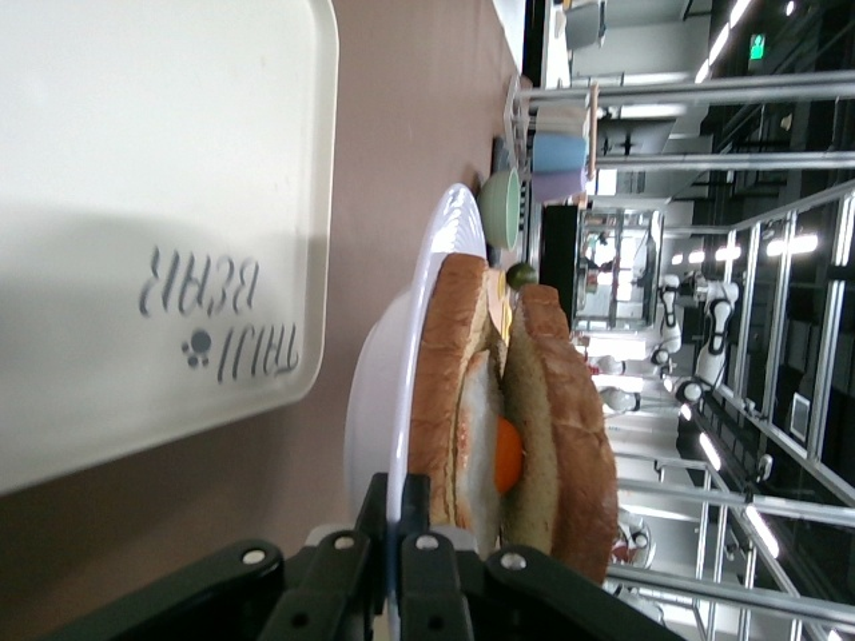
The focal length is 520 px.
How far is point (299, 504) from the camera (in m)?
0.361
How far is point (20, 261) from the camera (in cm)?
17.3
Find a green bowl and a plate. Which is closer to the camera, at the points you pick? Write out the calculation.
Green bowl: pixel (500, 192), depth ≈ 81.2 cm
Plate: pixel (381, 390), depth ≈ 18.0 cm
Depths: 18.0 < 81.2
Closer to the camera: plate
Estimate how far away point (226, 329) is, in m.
0.275
